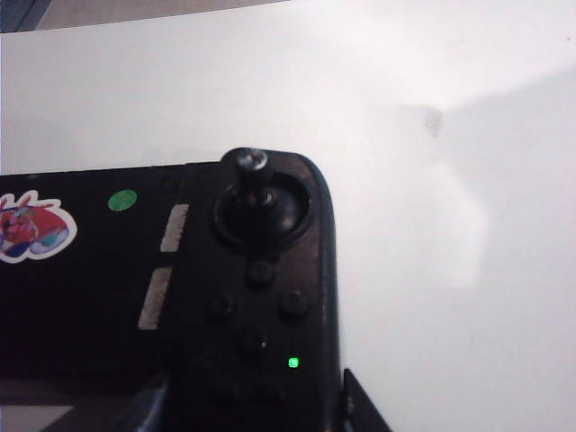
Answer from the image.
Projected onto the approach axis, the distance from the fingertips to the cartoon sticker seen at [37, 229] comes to five centimetres.
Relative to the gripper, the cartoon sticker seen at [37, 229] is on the left.
